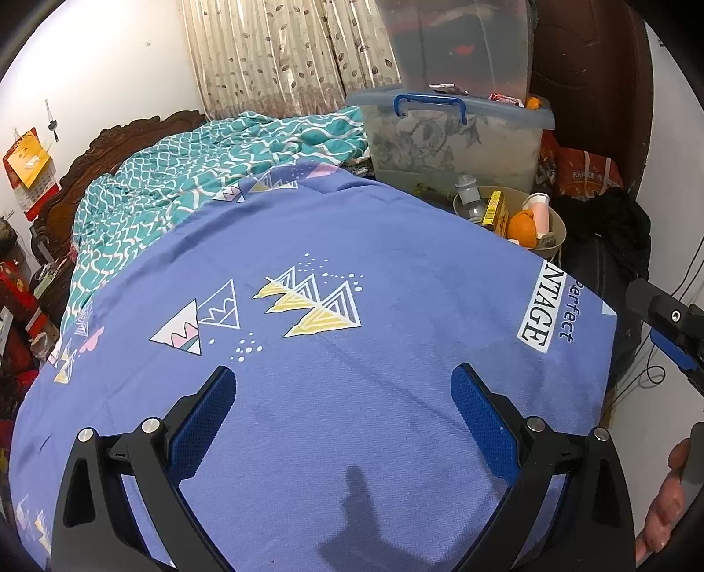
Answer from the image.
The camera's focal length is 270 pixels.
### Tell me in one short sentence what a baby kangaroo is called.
A baby kangaroo is called a joey.

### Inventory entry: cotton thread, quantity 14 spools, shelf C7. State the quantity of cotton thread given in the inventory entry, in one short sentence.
The quantity of cotton thread is 14 spools.

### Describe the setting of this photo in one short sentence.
It is a bedroom with a large bed.

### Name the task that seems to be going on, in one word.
Bedmaking

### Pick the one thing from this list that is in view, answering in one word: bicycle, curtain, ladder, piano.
Curtain

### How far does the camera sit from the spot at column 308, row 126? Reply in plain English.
I'd estimate 0.822 m.

